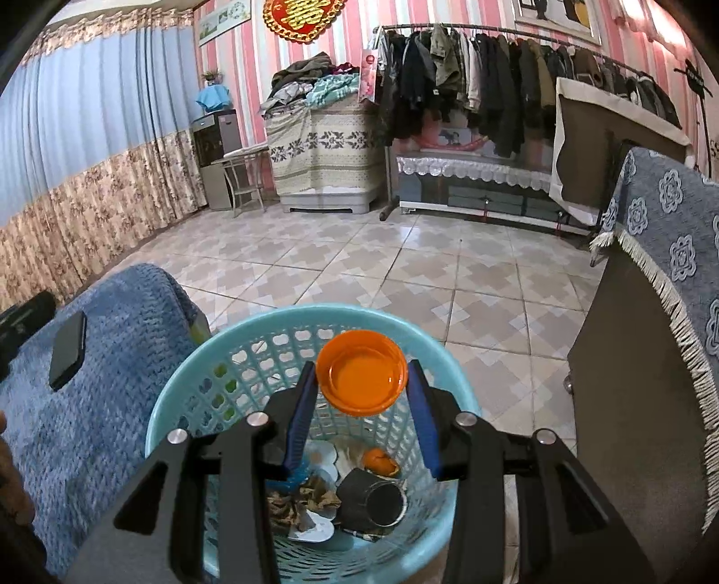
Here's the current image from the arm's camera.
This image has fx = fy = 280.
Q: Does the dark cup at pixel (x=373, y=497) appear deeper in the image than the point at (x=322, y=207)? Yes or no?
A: no
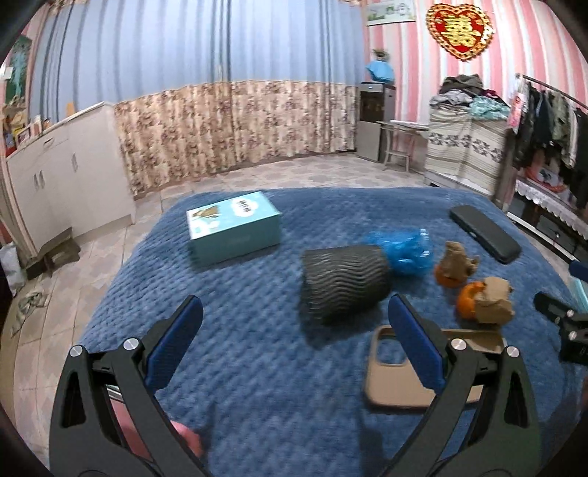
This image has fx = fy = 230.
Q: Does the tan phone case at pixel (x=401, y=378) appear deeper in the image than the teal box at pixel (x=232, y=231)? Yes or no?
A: no
